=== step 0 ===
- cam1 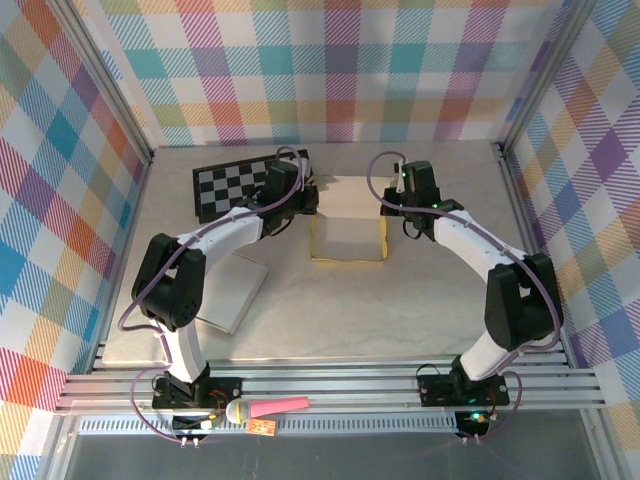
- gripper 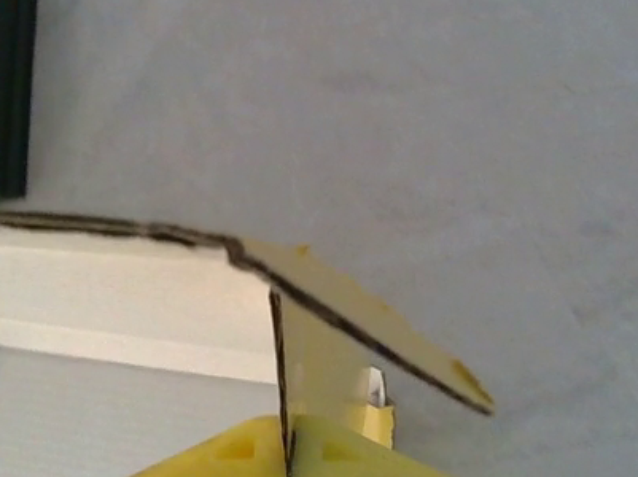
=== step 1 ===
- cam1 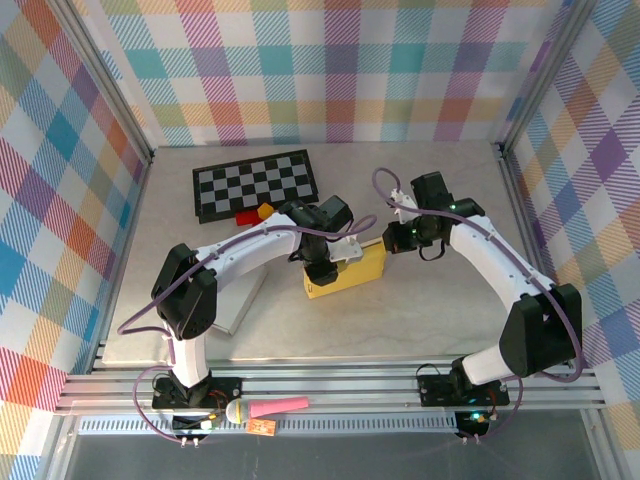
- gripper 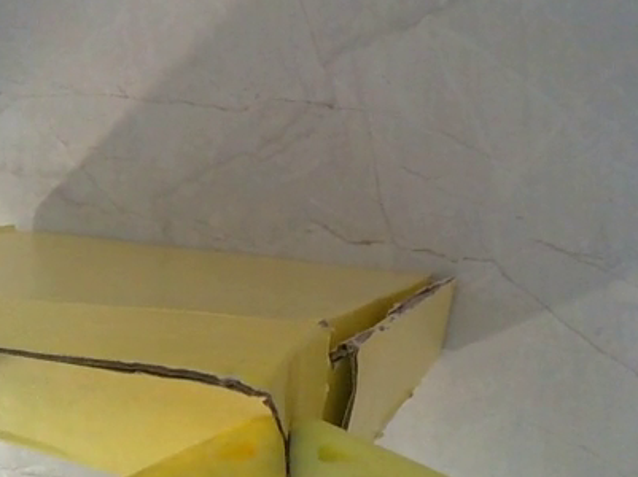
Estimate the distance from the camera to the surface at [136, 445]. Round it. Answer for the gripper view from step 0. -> Along the camera's viewing axis, the surface at [136, 445] is 10 in out.
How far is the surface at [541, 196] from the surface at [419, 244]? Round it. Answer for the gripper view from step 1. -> The estimated distance from the surface at [419, 244] to the surface at [541, 196] is 2 in.
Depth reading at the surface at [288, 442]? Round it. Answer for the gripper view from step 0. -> Along the camera's viewing axis, the surface at [288, 442] is 3 in out.
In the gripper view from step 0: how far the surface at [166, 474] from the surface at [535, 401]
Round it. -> A straight line from the surface at [166, 474] to the surface at [535, 401] would be 7 in long.
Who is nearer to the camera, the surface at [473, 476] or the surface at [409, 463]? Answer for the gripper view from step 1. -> In the depth comparison of the surface at [473, 476] and the surface at [409, 463], the closer one is the surface at [409, 463].
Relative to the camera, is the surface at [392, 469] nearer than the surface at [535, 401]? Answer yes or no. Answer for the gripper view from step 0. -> Yes.
